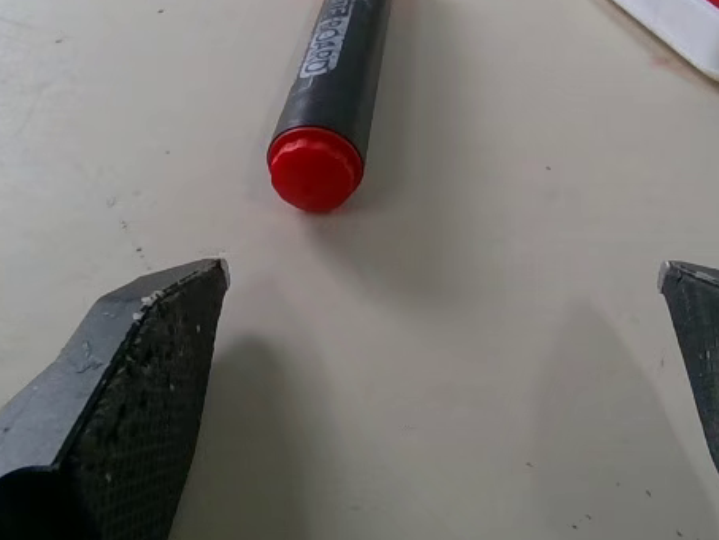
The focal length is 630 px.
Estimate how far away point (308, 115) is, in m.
0.123
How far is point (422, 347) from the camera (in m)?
0.108
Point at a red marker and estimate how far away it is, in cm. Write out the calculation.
Position in the image: (335, 75)
Endpoints: (301, 60), (378, 73)
Size in the image = sqrt((378 - 301)**2 + (73 - 60)**2) = 78 px
True size ~ 1.8 cm
Depth = focal length * true size / size in the image = 630 * 1.8 / 78 = 14.5 cm
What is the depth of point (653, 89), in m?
0.180
